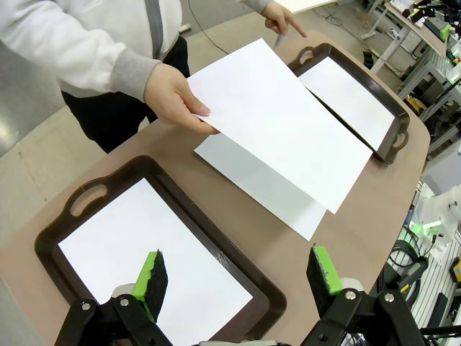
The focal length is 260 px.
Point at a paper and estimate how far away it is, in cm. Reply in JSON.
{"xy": [106, 250], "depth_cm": 40.9}
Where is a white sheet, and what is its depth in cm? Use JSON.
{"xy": [272, 191], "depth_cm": 52.6}
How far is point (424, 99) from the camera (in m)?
1.881
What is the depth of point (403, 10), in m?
1.346
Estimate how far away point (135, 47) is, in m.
0.471
